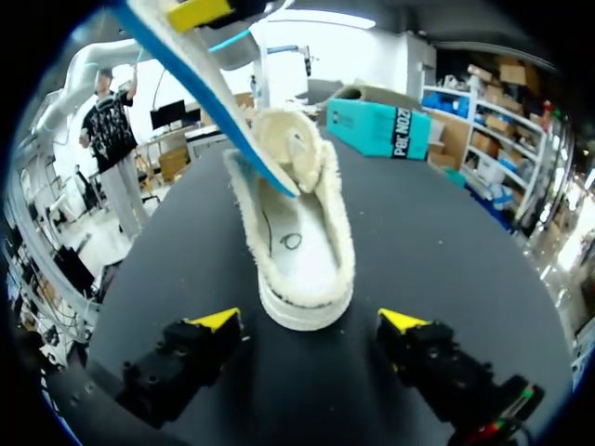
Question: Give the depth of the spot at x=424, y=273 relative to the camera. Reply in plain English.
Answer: The camera is separated from the spot at x=424, y=273 by 179 millimeters.

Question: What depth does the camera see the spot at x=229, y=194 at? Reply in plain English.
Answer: The spot at x=229, y=194 lies at roughly 304 millimeters from the camera.

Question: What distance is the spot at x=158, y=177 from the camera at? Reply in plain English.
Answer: Seen from the camera, the spot at x=158, y=177 lies at a depth of 2243 millimeters.

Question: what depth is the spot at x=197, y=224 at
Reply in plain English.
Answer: The estimated depth of the spot at x=197, y=224 from the camera is 242 millimeters.

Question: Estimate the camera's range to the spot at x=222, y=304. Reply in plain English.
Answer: Seen from the camera, the spot at x=222, y=304 lies at a depth of 154 millimeters.

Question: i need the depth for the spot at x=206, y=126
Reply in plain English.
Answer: The distance from the camera to the spot at x=206, y=126 is 1257 millimeters.

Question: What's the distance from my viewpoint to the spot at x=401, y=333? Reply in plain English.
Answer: The spot at x=401, y=333 has a depth from the camera of 76 millimeters.

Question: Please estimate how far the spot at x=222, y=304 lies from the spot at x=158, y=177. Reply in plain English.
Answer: The distance from the spot at x=222, y=304 to the spot at x=158, y=177 is 3239 millimeters.

